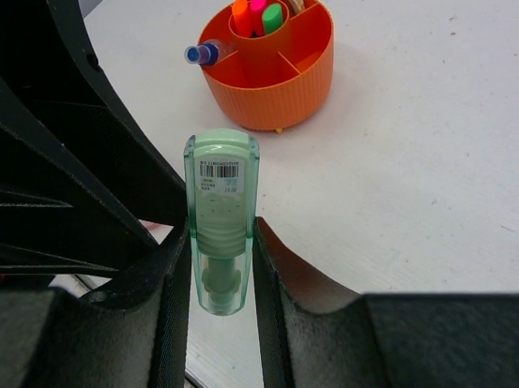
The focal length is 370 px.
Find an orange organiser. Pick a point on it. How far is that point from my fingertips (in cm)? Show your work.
Where the fingertips would meet: at (222, 219), depth: about 14.9 cm
Orange organiser: at (247, 90), depth: about 36.5 cm
Forward = object depth - fingertip depth = 36.5 - 14.9 = 21.6 cm
Right of the fingertips: about 2.2 cm
Down from the fingertips: about -10.2 cm
Total distance = sqrt(forward^2 + right^2 + down^2) = sqrt(21.6^2 + 2.2^2 + (-10.2)^2) = 24.0 cm
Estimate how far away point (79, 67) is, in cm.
14.5
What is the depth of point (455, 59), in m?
0.433
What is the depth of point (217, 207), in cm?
13.2
